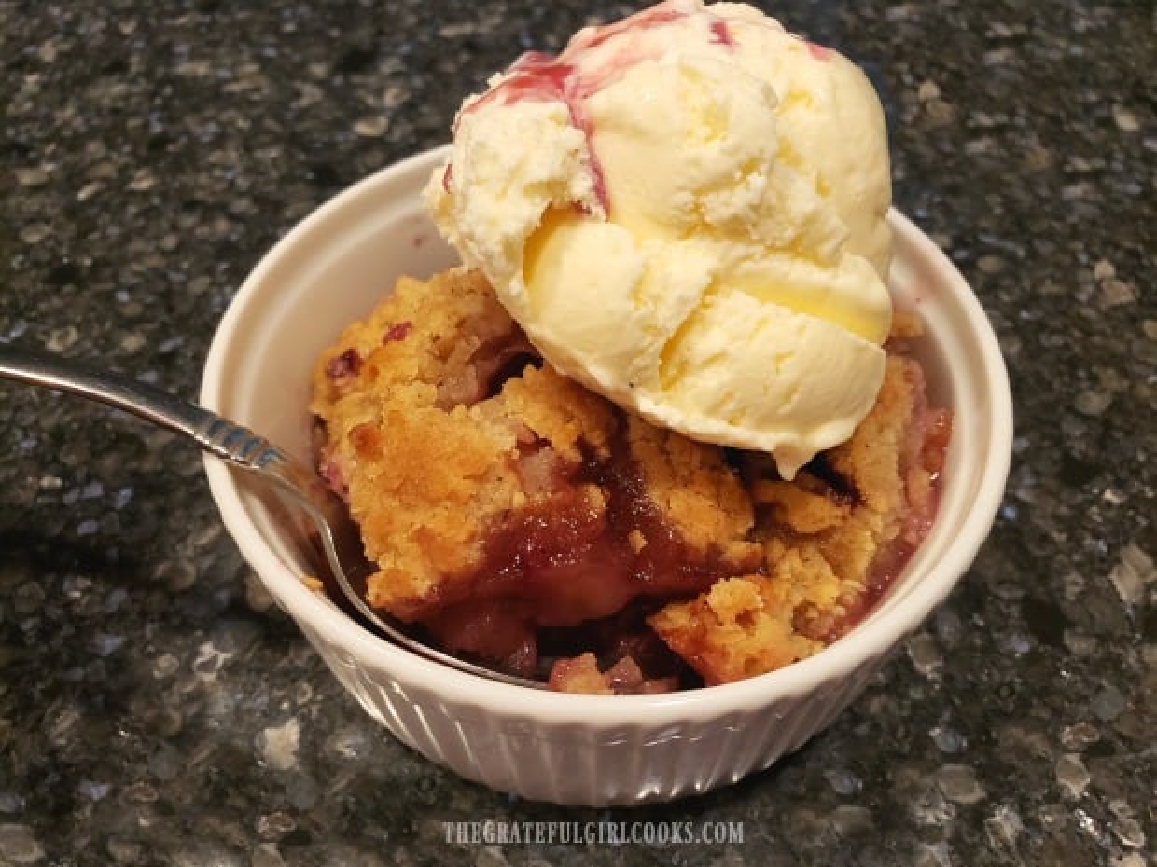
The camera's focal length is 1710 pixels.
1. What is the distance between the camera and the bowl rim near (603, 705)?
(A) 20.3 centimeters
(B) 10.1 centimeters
(A) 20.3 centimeters
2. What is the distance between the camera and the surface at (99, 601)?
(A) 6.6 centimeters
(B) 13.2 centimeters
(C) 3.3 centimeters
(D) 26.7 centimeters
(D) 26.7 centimeters
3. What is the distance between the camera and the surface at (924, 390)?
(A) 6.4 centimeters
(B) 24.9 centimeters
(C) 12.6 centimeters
(B) 24.9 centimeters
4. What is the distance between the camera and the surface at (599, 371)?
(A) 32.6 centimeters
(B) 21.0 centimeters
(B) 21.0 centimeters
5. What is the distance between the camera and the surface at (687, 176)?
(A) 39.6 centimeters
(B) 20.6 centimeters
(B) 20.6 centimeters
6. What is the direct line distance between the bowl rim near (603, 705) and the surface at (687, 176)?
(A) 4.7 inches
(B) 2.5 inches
(B) 2.5 inches
